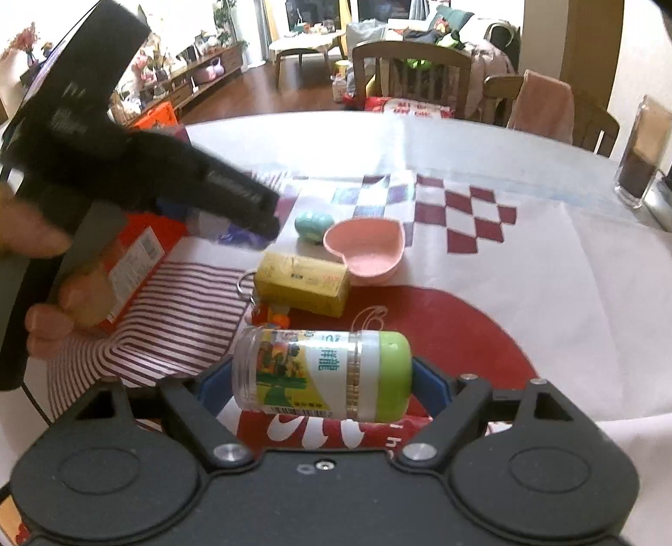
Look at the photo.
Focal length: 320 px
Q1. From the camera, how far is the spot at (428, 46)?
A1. 94.0 centimetres

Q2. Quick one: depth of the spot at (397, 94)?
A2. 150.7 centimetres

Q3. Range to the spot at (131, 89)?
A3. 217.4 centimetres

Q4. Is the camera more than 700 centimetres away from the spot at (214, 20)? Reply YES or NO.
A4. NO

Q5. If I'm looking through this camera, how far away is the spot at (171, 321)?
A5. 25.9 centimetres

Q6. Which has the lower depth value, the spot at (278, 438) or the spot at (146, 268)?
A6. the spot at (278, 438)

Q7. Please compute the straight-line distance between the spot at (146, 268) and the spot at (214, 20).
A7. 440.9 centimetres

